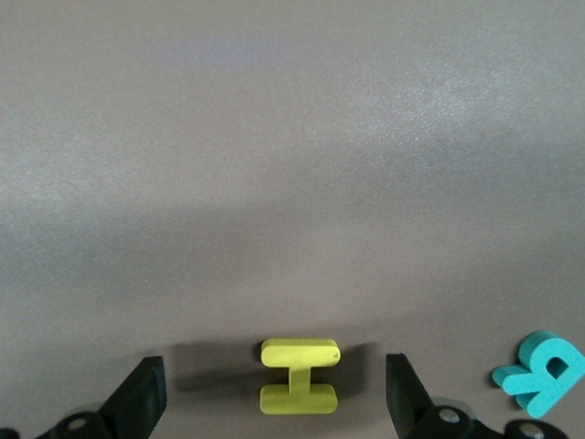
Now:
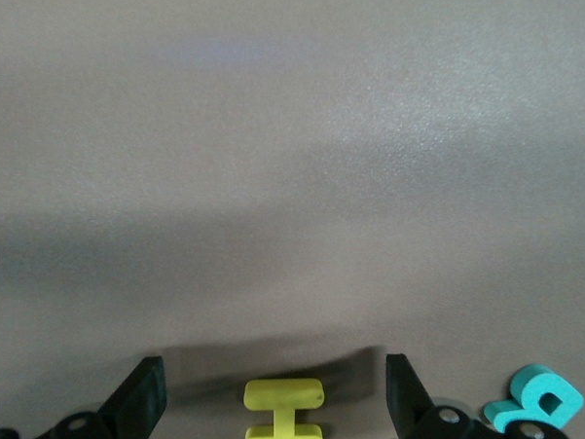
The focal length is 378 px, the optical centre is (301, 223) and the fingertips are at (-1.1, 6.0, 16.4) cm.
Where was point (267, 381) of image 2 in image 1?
[283, 339]
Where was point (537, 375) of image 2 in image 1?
[545, 340]
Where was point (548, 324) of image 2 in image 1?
[556, 292]
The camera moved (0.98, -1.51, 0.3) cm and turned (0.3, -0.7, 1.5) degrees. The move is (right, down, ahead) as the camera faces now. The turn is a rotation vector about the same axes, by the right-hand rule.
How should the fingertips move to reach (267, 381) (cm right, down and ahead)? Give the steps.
Match in image 1: (283, 339)
Lens distortion: small
With the camera's turn undone = (283, 339) rotated by (-0.3, 0.7, -1.5) degrees = (291, 341)
Parallax in y = 341 - 381 = -40 px
Pixels from centre = 341 - 223 = 118 px
Depth = (focal length * move down - pixels from centre * move ahead) / parallax = (378 * (-1.51) - 118 * 0.3) / (-40) = (-570.78 - 35.4) / (-40) = -606.18 / (-40) = 15.2 cm
Right of the camera = (x - centre x) * depth / focal length = (267 - 301) * 15.2 / 378 = -1.4 cm
Down from the camera = (y - centre y) * depth / focal length = (381 - 223) * 15.2 / 378 = 6.4 cm
Offset = (right, down, depth) - fingertips = (-1.4, 6.4, 15.2) - (-1.1, 6.0, 16.4) = (-0.3, 0.4, -1.2) cm
Between the fingers? yes
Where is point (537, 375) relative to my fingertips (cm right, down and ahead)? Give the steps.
Match in image 1: (545, 340)
Lens distortion: small
With the camera's turn undone = (545, 340) rotated by (-0.3, 0.7, -1.5) degrees = (555, 337)
Parallax in y = 337 - 375 = -38 px
Pixels from centre = 337 - 223 = 114 px
Depth = (focal length * move down - pixels from centre * move ahead) / parallax = (378 * (-1.51) - 114 * 0.3) / (-38) = (-570.78 - 34.2) / (-38) = -604.98 / (-38) = 15.9 cm
Right of the camera ~ 10.1 cm
Down from the camera ~ 6.5 cm
Offset = (right, down, depth) - fingertips = (10.1, 6.5, 15.9) - (-1.1, 6.0, 16.4) = (11.2, 0.5, -0.5) cm
Between the fingers? no
